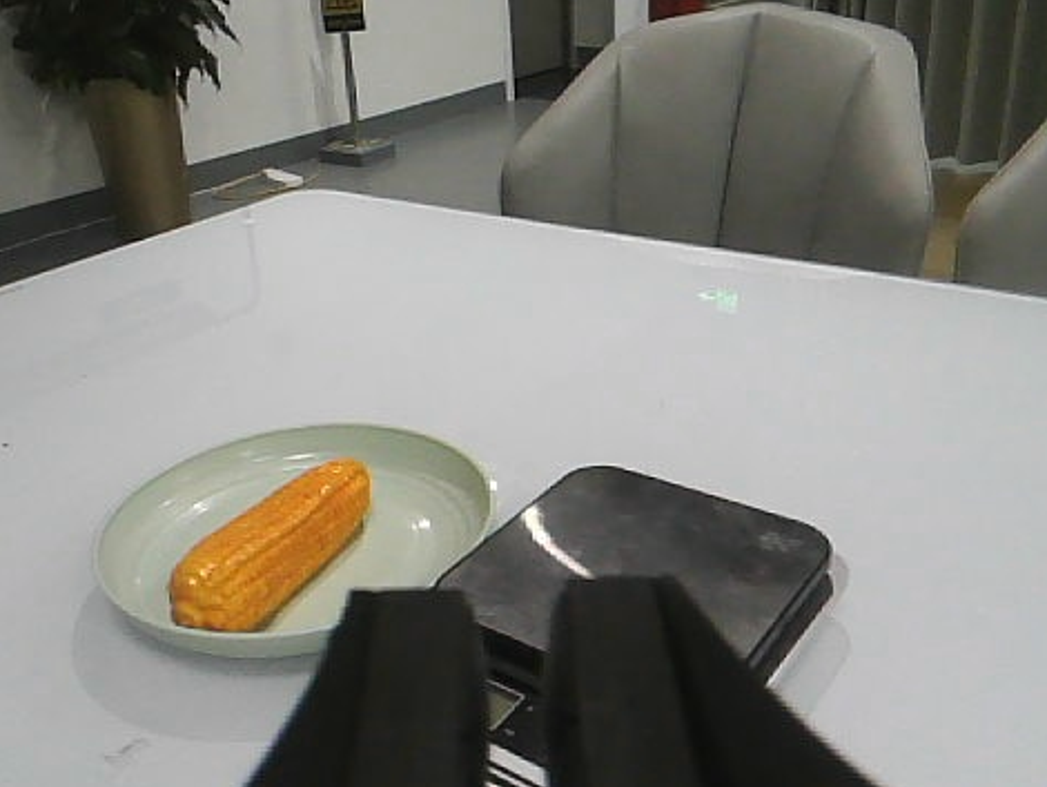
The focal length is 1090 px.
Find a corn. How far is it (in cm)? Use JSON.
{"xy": [237, 578], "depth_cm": 48.4}
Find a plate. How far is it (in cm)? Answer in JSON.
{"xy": [431, 511], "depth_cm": 58.6}
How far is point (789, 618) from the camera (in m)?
0.445
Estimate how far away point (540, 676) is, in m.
0.431
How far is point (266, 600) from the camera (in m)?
0.496
